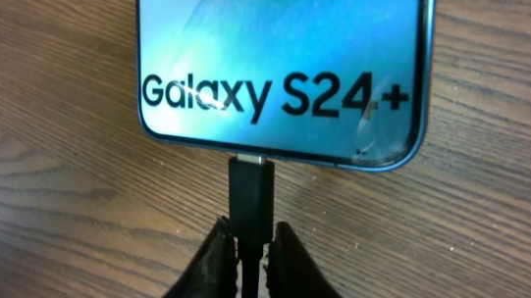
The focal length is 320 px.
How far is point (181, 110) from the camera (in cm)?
7.9
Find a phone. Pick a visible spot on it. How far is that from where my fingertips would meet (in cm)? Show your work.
Where the fingertips would meet: pixel (259, 236), depth ≈ 9.5 cm
Phone: pixel (286, 27), depth ≈ 6.7 cm
Forward = object depth − fingertip depth = 6.7 − 9.5 = -2.8 cm
Right of the fingertips ≈ 0.6 cm
Down from the fingertips ≈ -5.4 cm
Distance = √(forward² + right² + down²) = √((-2.8)² + 0.6² + (-5.4)²) = 6.1 cm
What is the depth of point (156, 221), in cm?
19.5
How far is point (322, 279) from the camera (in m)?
0.061
